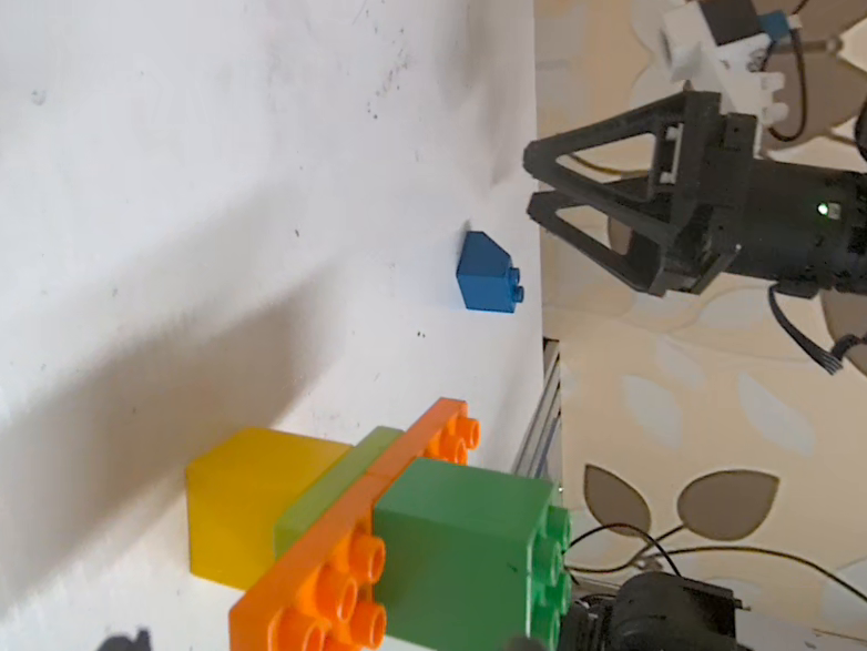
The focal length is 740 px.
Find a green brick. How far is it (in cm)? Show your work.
Location: (472, 587)
Edges: (387, 551), (568, 581)
Span in pixels = √((568 - 387)² + (581 - 551)²) = 183 px
True span ≈ 4.1 cm
Depth = focal length · true span / span in pixels = 740 · 4.1 / 183 = 16.6 cm
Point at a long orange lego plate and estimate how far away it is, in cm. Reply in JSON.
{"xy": [309, 620], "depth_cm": 14.5}
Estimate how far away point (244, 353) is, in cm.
23.0
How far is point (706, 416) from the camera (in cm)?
69.7
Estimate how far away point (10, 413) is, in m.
0.153
